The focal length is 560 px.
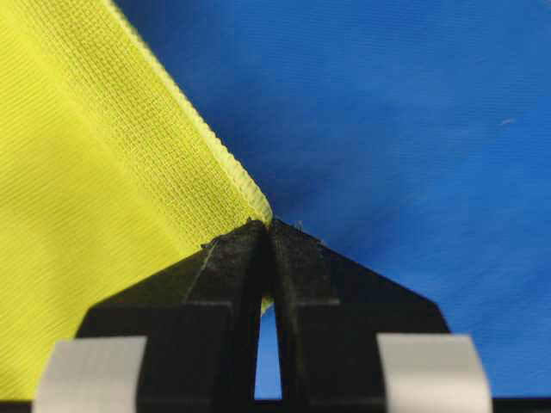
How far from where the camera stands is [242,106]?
8.42 inches

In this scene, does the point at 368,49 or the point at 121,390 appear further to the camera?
the point at 368,49

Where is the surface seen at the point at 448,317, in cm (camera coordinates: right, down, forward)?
(6.6, 3.9, 20.9)

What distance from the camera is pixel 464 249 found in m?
0.21

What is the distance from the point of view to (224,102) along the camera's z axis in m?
0.21

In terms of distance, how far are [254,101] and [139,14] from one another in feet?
0.18

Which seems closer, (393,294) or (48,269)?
(393,294)

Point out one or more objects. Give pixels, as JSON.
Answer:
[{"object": "hem", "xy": [216, 151]}]

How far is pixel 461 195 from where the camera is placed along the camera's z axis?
216 mm

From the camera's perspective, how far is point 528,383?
0.682 ft

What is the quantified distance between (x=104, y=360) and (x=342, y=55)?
17.2 centimetres

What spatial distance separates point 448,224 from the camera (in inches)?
8.41

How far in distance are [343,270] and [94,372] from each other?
0.165 feet

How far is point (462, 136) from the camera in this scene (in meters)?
0.22

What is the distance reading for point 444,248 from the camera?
21.2 centimetres

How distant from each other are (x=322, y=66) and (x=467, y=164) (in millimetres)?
68

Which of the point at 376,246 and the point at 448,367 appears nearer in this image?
the point at 448,367

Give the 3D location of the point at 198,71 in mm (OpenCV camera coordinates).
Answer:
(-28, -55, 214)
